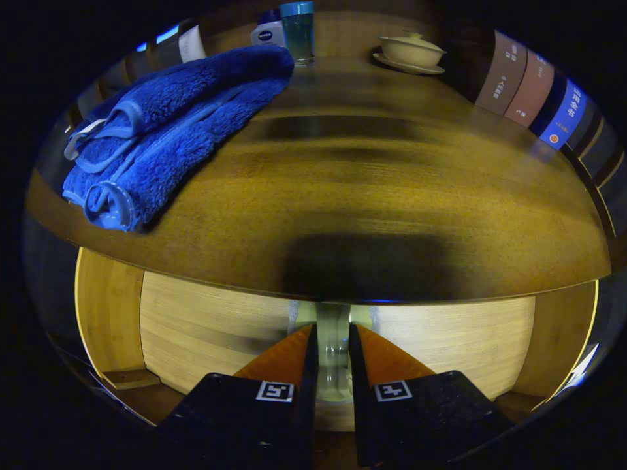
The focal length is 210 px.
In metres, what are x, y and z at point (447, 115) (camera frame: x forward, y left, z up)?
(0.104, -0.090, 0.099)

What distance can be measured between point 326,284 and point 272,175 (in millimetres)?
58

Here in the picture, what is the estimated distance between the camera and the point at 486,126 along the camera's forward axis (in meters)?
0.10

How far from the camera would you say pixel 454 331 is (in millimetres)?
147

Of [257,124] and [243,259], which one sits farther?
[257,124]

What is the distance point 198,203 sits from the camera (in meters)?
0.09

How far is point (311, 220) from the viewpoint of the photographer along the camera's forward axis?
0.08 metres

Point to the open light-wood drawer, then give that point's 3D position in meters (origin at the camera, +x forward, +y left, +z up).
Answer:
[206, 326], at (0.175, 0.109, -0.102)

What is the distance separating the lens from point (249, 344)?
166 millimetres

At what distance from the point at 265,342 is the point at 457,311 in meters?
0.18

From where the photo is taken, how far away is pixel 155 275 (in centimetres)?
20.2

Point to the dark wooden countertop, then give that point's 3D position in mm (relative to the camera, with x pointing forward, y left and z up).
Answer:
[369,196], at (81, -22, 18)

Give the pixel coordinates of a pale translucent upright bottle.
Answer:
(332, 346)

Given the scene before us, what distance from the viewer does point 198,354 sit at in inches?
6.50

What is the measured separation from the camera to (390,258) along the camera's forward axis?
0.07 metres

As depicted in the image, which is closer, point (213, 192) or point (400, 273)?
point (400, 273)

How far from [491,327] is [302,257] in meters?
0.22

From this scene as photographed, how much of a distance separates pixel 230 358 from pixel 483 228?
0.23m

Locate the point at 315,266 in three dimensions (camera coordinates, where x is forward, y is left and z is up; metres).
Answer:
(0.072, -0.001, -0.012)
